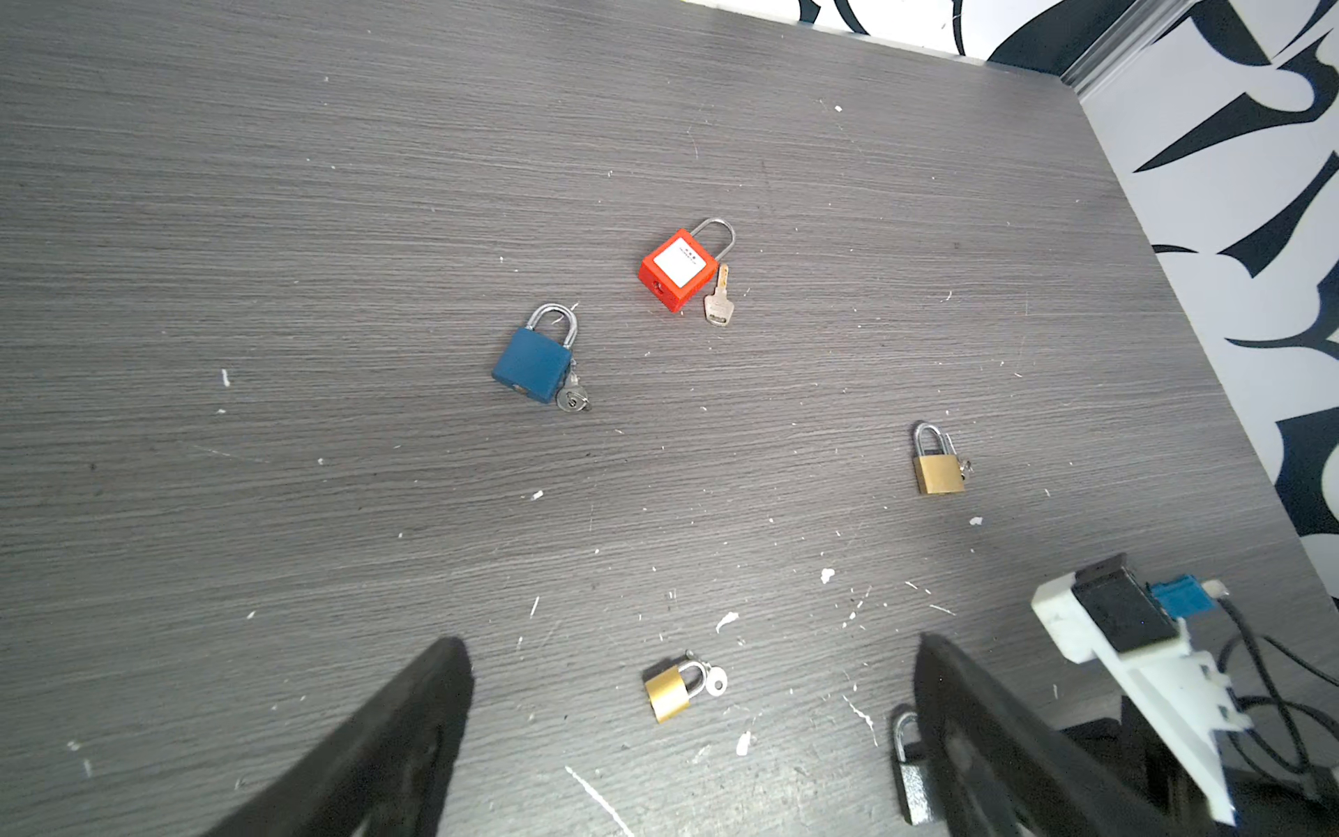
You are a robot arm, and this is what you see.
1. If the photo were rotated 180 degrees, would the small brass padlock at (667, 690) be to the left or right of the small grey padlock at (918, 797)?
Right.
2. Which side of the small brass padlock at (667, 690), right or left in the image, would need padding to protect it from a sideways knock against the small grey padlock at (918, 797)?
Right.
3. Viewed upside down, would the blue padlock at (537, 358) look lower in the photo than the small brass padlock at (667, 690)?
Yes.
